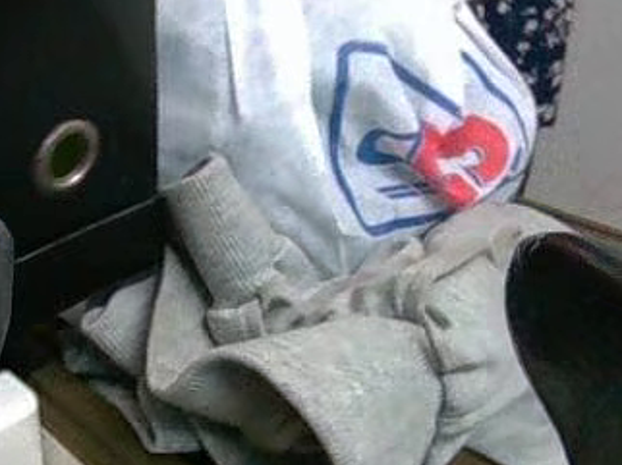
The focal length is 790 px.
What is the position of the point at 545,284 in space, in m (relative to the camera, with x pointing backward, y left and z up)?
(-0.097, -0.027, -0.006)

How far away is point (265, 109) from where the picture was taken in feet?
1.135

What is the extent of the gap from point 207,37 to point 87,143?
12.2cm

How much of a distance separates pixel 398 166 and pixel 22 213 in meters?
0.211

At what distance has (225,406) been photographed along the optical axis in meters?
0.246

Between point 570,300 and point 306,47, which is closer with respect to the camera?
point 570,300

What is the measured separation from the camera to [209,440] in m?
0.265

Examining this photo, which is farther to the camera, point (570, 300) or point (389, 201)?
point (389, 201)

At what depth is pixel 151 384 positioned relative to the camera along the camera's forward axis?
26.0 centimetres

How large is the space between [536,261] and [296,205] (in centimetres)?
25.2

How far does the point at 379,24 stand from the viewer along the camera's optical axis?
38.3 cm

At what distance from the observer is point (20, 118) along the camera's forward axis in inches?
8.75

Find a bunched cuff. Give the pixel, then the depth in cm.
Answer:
(335,419), 22.7 cm

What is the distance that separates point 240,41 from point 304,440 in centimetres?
19.0

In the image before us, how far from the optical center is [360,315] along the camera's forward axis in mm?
260

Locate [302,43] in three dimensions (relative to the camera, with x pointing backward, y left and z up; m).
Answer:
(-0.363, 0.004, 0.087)

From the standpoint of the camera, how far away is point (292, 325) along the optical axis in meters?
0.279

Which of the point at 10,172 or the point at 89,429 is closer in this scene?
the point at 10,172
